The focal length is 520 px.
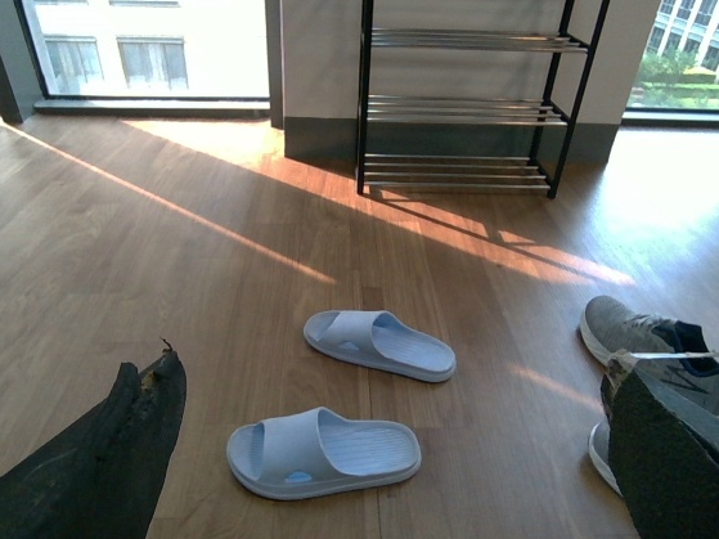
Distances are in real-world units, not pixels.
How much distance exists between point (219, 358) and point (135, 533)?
720mm

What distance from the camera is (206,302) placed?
2.893 ft

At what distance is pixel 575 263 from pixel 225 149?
3.198 ft

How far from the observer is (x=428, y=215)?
3.862ft

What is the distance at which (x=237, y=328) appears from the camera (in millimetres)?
831

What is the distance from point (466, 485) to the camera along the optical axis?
63.0 cm

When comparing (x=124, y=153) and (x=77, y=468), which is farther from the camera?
(x=124, y=153)

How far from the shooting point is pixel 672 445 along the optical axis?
8.1 centimetres

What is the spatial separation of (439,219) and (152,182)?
717mm

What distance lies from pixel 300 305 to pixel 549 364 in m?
0.414

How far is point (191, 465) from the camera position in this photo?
0.631m

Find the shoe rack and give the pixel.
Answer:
[466, 40]

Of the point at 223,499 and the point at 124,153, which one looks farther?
the point at 124,153

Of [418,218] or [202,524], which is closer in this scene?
[202,524]

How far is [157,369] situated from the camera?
0.090 meters

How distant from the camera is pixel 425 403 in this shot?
2.395ft

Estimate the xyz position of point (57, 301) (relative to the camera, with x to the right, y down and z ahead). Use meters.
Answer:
(-0.526, 0.056, 0.871)

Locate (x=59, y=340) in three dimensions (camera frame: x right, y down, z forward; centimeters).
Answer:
(-47.1, 11.1, 78.8)
